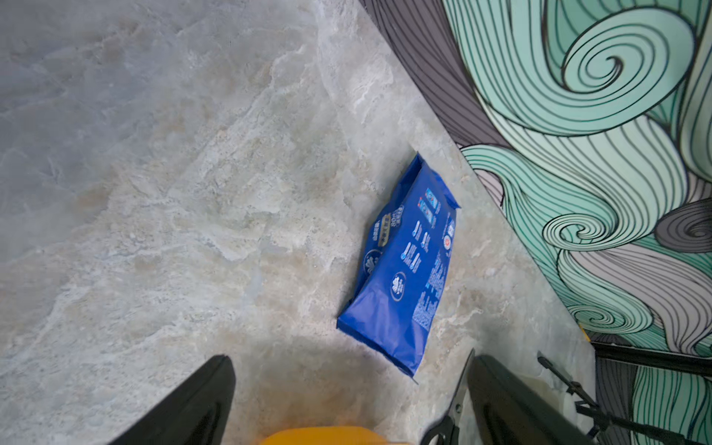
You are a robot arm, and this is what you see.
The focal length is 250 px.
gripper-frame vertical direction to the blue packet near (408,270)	down
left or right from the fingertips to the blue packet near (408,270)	right
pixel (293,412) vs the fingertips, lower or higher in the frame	lower
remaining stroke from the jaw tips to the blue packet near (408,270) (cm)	15.4
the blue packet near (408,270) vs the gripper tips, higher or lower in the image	higher
